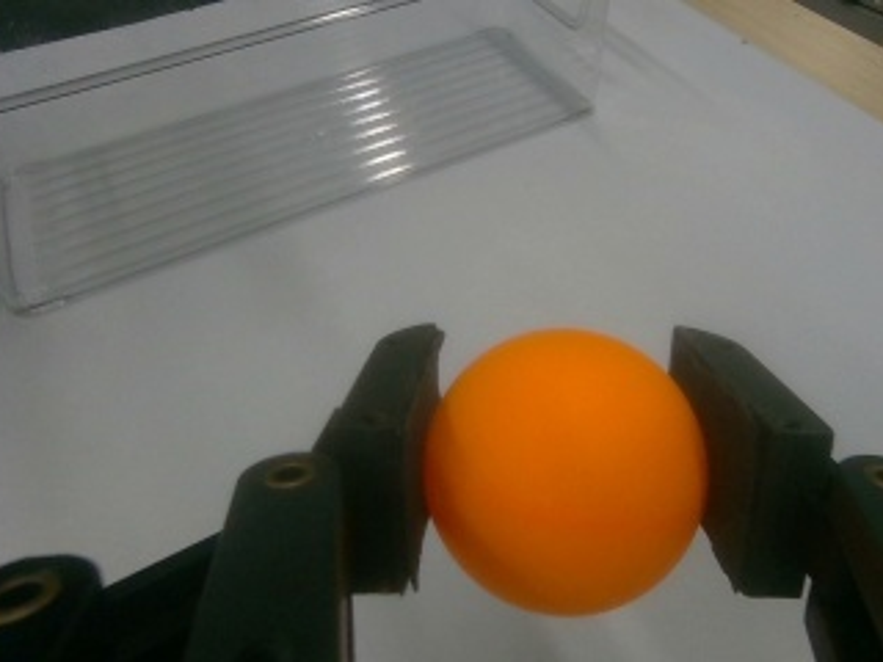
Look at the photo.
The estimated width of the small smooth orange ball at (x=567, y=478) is 37 mm.
